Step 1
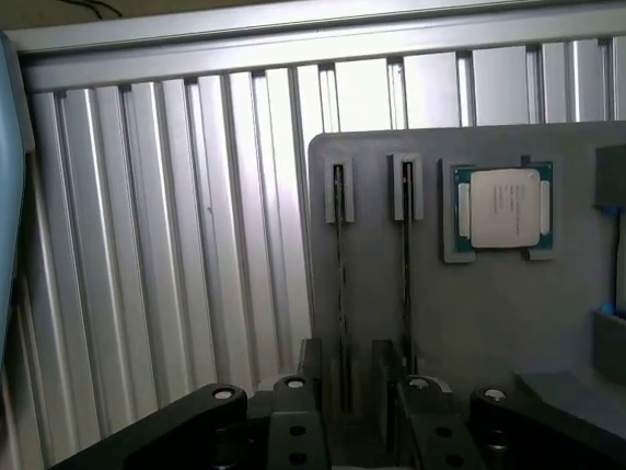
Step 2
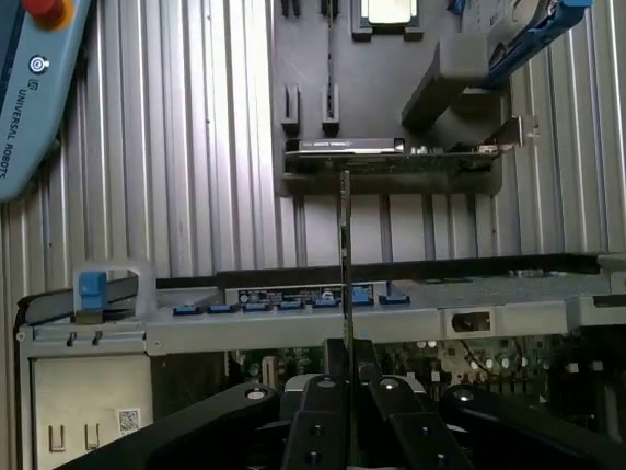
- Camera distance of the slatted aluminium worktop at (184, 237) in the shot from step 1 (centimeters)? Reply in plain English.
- The slatted aluminium worktop at (184, 237) in the shot from step 1 has a depth from the camera of 26.4 cm.
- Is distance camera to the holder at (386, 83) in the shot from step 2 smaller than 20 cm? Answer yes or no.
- No.
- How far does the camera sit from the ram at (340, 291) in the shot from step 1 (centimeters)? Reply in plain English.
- In camera coordinates, the ram at (340, 291) in the shot from step 1 has a depth of 24.8 cm.
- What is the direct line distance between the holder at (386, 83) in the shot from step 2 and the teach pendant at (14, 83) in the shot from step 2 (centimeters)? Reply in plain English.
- The 3D distance between the holder at (386, 83) in the shot from step 2 and the teach pendant at (14, 83) in the shot from step 2 comes to 32.9 cm.
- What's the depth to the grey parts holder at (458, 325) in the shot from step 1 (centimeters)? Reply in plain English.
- Relative to the camera, the grey parts holder at (458, 325) in the shot from step 1 sits at a depth of 25.1 cm.
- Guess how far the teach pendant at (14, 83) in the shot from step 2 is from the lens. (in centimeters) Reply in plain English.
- Looking through the camera, the teach pendant at (14, 83) in the shot from step 2 is about 37.3 cm away.
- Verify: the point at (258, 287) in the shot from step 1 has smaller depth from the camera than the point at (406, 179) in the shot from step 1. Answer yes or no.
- No.
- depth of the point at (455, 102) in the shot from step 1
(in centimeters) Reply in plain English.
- The distance from the camera to the point at (455, 102) in the shot from step 1 is 24.7 cm.
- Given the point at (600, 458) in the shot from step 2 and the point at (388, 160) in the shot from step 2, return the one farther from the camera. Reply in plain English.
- For the point at (600, 458) in the shot from step 2 versus the point at (388, 160) in the shot from step 2, the deeper object is the point at (388, 160) in the shot from step 2.
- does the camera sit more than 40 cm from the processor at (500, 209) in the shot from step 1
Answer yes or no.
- No.
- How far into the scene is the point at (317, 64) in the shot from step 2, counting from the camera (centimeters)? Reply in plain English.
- The distance from the camera to the point at (317, 64) in the shot from step 2 is 39.2 cm.
